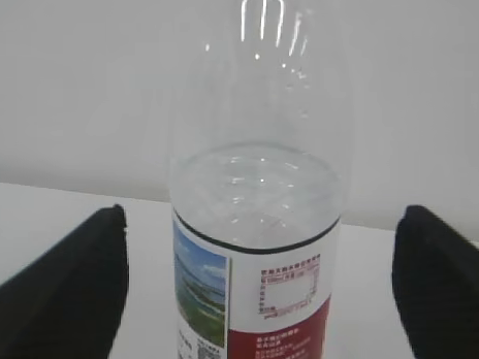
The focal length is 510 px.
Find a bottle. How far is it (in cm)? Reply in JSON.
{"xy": [251, 318], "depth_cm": 16.8}
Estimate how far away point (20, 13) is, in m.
0.344
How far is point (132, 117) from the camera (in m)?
0.372
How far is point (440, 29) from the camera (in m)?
0.313
